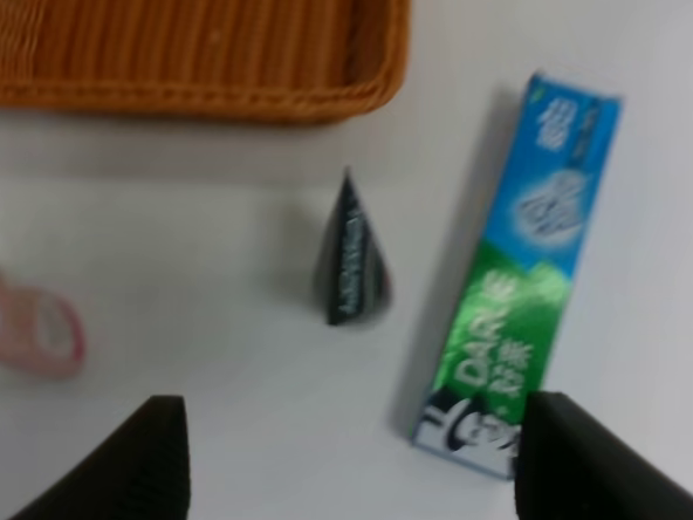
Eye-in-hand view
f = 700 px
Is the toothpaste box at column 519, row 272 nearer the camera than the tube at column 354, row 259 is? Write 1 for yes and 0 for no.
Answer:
0
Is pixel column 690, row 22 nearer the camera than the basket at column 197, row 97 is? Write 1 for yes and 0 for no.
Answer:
0
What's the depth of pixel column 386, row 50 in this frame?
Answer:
approximately 38.5 cm
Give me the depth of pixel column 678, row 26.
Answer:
approximately 47.3 cm
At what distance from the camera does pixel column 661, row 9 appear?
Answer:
approximately 47.7 cm
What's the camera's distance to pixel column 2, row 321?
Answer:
approximately 36.1 cm
